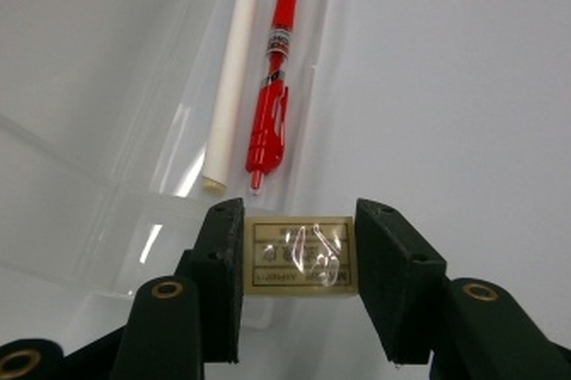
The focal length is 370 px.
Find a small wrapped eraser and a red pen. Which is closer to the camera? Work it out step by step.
Small wrapped eraser: pixel (299, 254), depth ≈ 9.8 cm
Red pen: pixel (270, 94), depth ≈ 18.0 cm
Comparison: 9.8 < 18.0
Closer: small wrapped eraser
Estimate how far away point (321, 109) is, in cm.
18.7
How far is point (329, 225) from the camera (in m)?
0.101
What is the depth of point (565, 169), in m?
0.162
